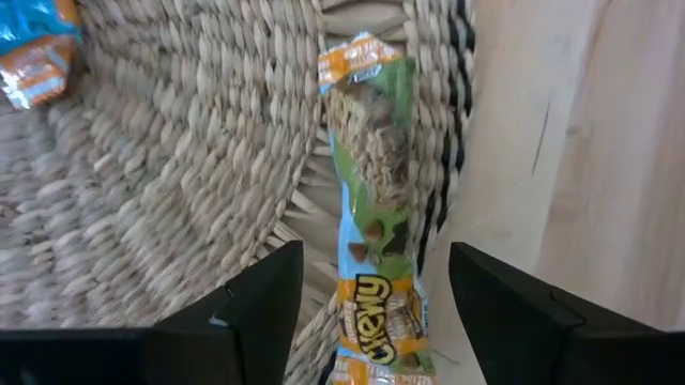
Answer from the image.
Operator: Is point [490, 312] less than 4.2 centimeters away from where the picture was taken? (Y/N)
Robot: N
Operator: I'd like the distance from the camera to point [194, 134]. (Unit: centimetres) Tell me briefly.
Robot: Close to 13.5 centimeters.
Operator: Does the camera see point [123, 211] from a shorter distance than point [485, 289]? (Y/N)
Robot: N
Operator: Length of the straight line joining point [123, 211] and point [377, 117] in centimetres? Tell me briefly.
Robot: My estimate is 10.2 centimeters.
